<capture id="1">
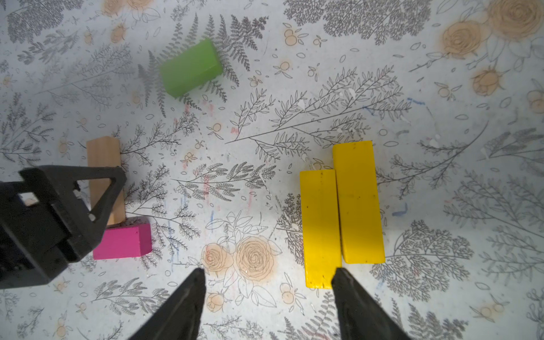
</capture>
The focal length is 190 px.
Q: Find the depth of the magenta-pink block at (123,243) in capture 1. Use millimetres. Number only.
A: 194
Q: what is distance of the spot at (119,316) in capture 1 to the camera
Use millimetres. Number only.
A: 208
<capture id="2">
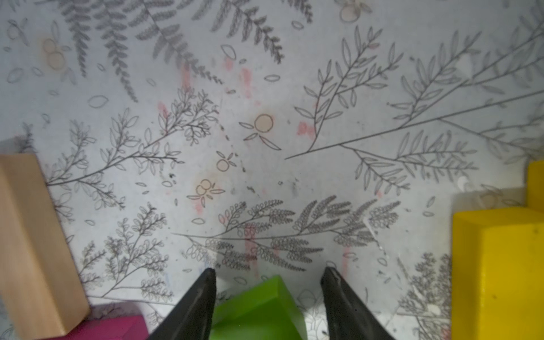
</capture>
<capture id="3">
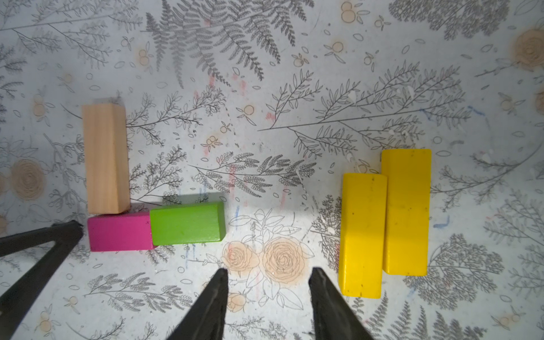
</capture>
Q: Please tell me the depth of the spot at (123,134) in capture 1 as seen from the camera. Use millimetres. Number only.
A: 222
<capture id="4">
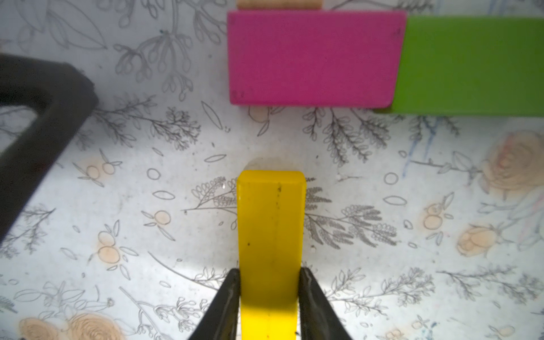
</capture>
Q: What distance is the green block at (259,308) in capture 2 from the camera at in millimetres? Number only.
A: 87
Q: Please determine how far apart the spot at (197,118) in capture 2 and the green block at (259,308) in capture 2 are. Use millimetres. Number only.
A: 89
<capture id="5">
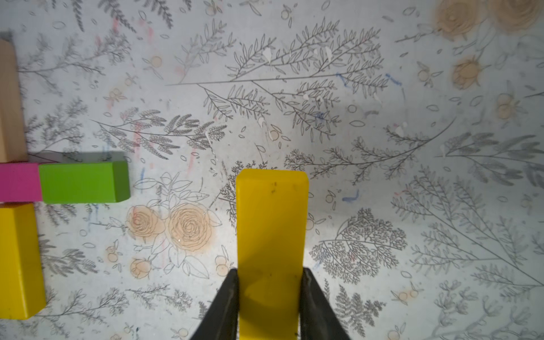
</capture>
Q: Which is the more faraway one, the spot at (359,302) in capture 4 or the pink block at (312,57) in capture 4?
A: spot at (359,302) in capture 4
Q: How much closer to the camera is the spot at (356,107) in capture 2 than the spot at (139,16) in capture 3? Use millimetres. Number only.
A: 88
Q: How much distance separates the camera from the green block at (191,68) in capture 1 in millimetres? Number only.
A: 192
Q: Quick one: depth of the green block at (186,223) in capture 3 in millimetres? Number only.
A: 161
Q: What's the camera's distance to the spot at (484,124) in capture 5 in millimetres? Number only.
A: 142
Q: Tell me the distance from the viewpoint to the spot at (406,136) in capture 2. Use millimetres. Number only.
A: 86
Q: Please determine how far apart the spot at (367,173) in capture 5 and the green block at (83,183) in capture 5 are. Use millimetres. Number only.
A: 221
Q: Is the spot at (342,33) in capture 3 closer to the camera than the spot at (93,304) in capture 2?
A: No.
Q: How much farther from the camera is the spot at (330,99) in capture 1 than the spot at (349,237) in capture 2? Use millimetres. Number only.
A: 82
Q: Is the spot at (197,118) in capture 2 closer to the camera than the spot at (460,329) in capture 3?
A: Yes.
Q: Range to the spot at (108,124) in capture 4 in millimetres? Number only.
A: 91
